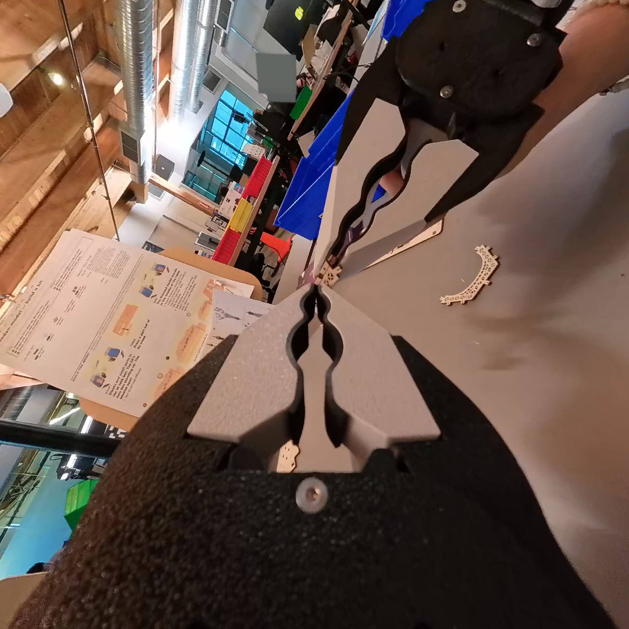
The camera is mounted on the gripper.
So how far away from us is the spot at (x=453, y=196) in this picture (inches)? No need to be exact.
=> 5
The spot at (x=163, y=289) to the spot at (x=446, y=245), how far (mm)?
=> 494
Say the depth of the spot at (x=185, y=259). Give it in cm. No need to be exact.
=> 53
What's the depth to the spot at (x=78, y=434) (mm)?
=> 662
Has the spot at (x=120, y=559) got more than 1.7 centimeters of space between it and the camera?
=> yes
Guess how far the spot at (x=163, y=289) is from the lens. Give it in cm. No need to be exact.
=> 51
